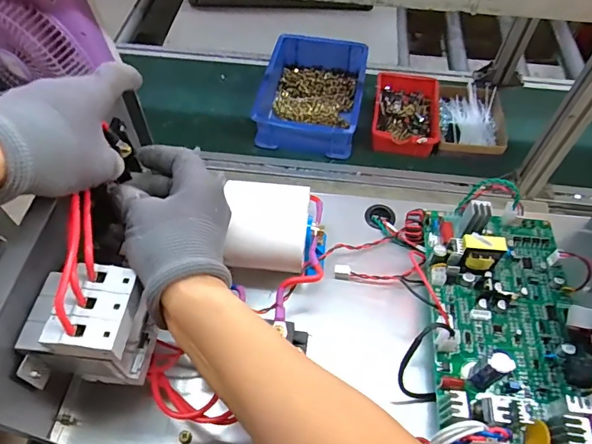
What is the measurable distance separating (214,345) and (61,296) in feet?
0.30

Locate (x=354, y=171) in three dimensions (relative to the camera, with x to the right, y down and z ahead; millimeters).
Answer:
(120, -104, 914)

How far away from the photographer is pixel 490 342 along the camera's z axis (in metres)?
0.35

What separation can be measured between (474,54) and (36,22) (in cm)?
113.5

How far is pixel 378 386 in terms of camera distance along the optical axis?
0.38 metres

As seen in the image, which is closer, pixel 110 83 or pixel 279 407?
pixel 279 407

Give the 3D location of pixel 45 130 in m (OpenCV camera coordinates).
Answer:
(-0.134, -0.049, 0.238)

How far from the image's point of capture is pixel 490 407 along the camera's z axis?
29.9 cm

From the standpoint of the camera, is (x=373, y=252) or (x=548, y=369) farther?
(x=373, y=252)

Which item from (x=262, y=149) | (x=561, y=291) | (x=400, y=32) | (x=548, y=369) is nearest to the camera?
(x=548, y=369)

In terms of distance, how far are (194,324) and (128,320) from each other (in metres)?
0.05

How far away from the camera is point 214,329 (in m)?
0.26

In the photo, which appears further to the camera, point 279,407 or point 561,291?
point 561,291

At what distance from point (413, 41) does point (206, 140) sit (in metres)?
1.12

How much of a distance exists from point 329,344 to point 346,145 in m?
0.59

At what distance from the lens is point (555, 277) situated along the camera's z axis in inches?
14.96

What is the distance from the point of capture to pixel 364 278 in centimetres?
40.2

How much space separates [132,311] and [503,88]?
41.55 inches

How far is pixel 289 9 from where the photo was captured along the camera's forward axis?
1236 millimetres

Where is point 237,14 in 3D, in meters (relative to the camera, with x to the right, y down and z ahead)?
(-0.162, -0.578, 1.235)

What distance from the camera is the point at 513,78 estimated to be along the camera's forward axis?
1056 mm

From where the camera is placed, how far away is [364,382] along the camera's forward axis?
0.39 m

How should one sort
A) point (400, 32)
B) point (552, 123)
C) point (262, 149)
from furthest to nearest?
1. point (400, 32)
2. point (262, 149)
3. point (552, 123)
